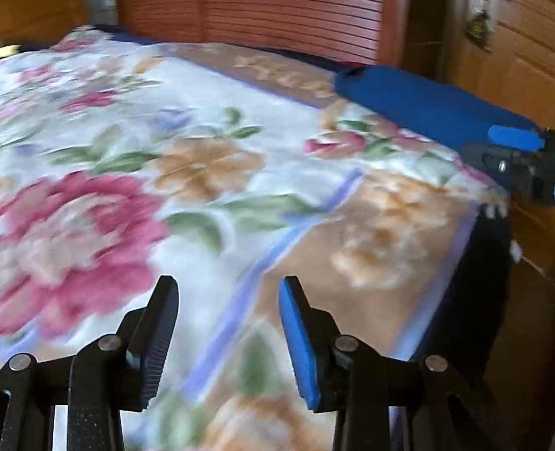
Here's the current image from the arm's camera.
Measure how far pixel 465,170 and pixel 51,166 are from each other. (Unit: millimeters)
roughly 592 mm
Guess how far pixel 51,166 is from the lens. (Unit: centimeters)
I'd say 37 cm.
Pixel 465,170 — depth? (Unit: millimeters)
It's roughly 353 mm from the lens.
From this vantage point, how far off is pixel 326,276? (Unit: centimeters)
Somewhere near 26 cm.
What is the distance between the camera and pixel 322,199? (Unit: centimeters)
34 cm.
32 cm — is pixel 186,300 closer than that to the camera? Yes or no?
yes
